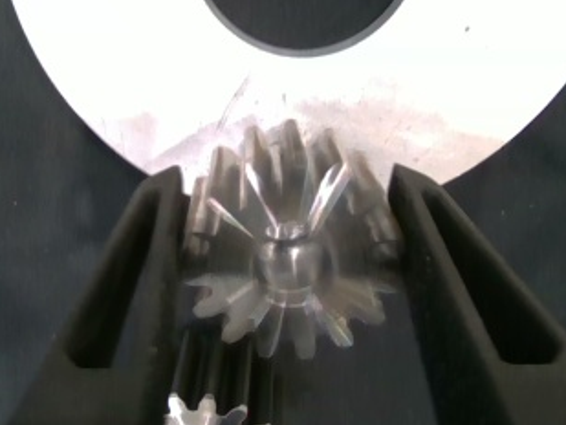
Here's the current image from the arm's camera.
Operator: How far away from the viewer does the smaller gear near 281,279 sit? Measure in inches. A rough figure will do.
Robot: 4
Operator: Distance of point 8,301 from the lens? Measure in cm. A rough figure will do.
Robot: 19
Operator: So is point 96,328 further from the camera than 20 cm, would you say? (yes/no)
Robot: No.
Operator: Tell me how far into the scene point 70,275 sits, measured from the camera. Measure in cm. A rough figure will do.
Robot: 18
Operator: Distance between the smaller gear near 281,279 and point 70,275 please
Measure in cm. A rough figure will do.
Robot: 10
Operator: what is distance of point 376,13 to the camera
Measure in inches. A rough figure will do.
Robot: 6
